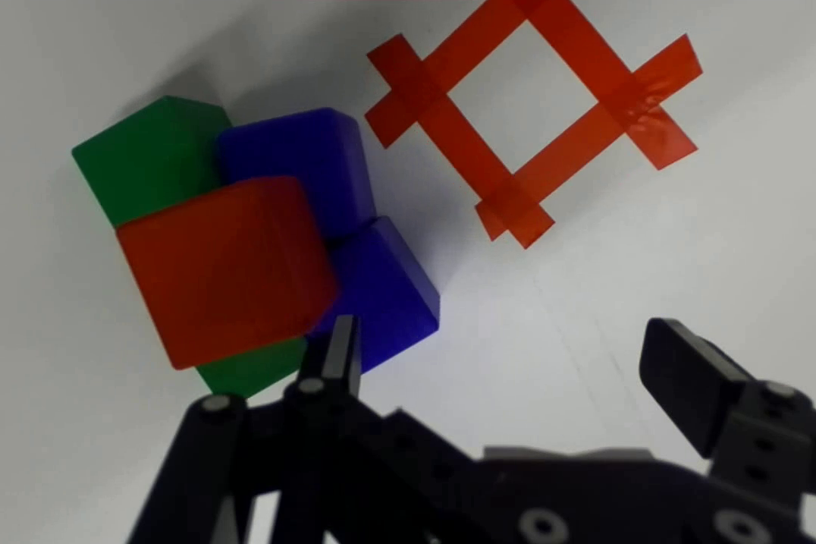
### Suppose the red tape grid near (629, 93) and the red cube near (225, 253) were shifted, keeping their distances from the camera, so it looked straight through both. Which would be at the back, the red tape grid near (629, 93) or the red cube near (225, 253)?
the red tape grid

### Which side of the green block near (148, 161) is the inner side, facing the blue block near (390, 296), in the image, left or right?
right

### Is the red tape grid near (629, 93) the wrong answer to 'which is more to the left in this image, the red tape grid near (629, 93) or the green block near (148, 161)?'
yes

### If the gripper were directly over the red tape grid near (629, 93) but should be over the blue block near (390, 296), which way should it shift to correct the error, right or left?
left

